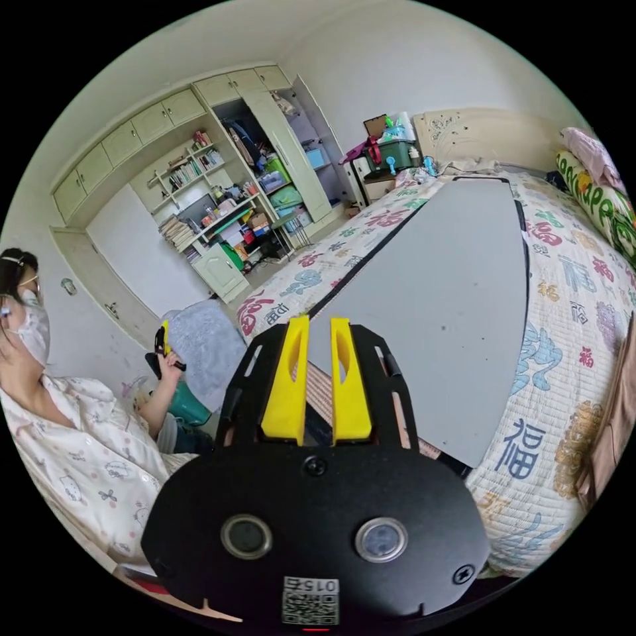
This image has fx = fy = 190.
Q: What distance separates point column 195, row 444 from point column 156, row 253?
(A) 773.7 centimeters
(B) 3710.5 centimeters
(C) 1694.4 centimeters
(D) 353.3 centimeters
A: D
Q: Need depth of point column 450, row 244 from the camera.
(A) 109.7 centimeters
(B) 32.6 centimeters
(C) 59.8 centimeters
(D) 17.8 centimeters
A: C
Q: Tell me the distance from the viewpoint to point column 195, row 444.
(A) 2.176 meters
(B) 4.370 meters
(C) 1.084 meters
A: C
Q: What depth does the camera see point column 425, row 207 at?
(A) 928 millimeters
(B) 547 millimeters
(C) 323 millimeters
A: A
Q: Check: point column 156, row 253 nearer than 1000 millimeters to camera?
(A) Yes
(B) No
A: B
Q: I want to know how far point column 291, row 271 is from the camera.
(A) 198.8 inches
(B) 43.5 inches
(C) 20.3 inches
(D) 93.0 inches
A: B
